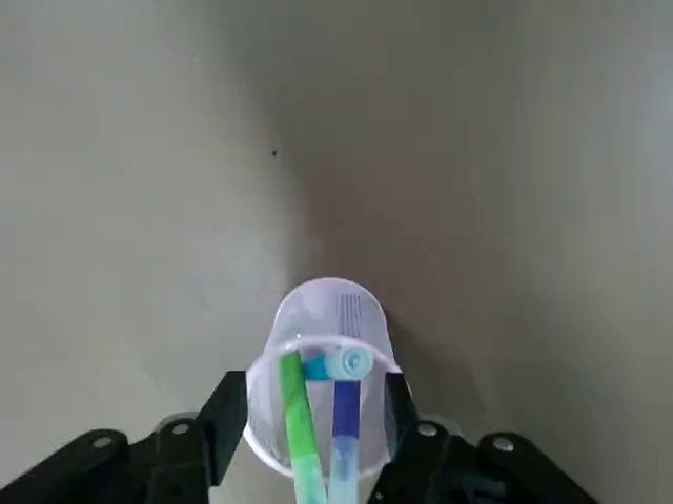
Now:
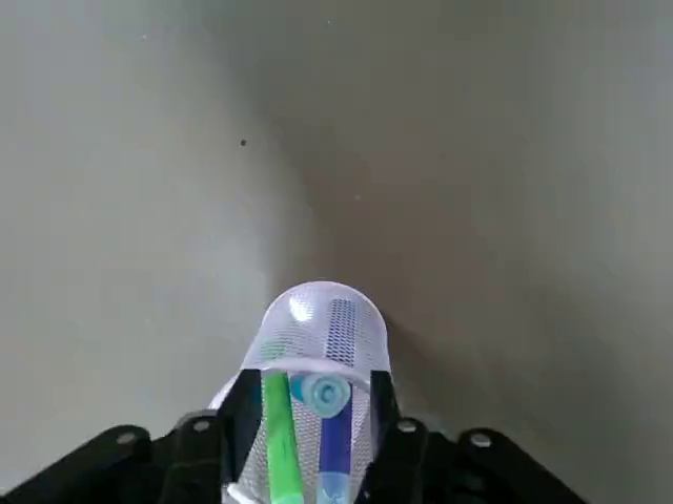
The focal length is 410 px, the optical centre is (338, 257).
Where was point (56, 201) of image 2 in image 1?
[94, 197]
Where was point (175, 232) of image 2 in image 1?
[201, 230]
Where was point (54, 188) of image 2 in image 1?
[93, 185]
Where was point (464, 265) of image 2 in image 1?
[453, 268]
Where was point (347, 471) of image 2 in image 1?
[356, 436]
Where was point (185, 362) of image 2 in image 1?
[200, 349]
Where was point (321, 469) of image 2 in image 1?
[334, 434]
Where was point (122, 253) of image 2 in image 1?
[150, 247]
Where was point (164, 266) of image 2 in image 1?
[188, 260]
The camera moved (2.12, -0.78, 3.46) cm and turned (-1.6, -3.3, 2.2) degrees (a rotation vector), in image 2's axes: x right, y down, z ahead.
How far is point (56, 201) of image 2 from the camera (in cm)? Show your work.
Match in image 1: (94, 197)
Lens distortion: small
With the camera's turn undone = (94, 197) rotated by (1.6, 3.3, -2.2) degrees = (122, 196)
Disparity in x = 122 - 56 = 66 px
Pixels from centre = 122 - 338 = -216 px
Depth = (focal length · move right - pixels from centre · move ahead) / disparity = (410 · 2.12 - (-216) · 3.46) / 66 = (869.2 - (-747.36)) / 66 = 1616.56 / 66 = 24.5 cm
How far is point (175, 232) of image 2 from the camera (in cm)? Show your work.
Match in image 1: (201, 230)
Lens distortion: small
With the camera's turn undone = (201, 230) rotated by (1.6, 3.3, -2.2) degrees = (225, 224)
Disparity in x = 225 - 175 = 50 px
Pixels from centre = 225 - 338 = -113 px
Depth = (focal length · move right - pixels from centre · move ahead) / disparity = (410 · 2.12 - (-113) · 3.46) / 50 = (869.2 - (-390.98)) / 50 = 1260.18 / 50 = 25.2 cm
